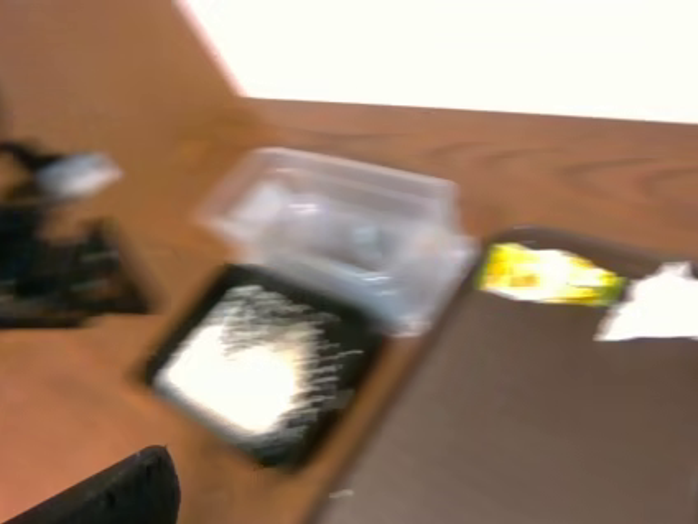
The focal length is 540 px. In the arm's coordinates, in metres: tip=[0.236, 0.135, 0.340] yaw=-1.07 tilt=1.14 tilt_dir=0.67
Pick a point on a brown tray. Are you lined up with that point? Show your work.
Brown tray: at (517, 486)
Spot straight below the gripper: below the picture
Error right in the picture ~ -0.049 m
Error up in the picture ~ 0.120 m
Picture right, in the arm's axes = (cos(yaw), sin(yaw)) = (cos(-1.07), sin(-1.07)) = (0.480, -0.877)
Picture up, in the arm's axes = (-sin(yaw), cos(yaw)) = (0.877, 0.480)
Move = error right * picture right + error up * picture up = -0.049 * (0.480, -0.877) + 0.120 * (0.877, 0.480) = (0.082, 0.101) m
Target = tip + move = (0.236, 0.135) + (0.082, 0.101) = (0.318, 0.236) m
Distance to move = sqrt(0.082**2 + 0.101**2) = 0.130 m
Lined up (within 0.02 m)? 0.130 >= 0.02, so no
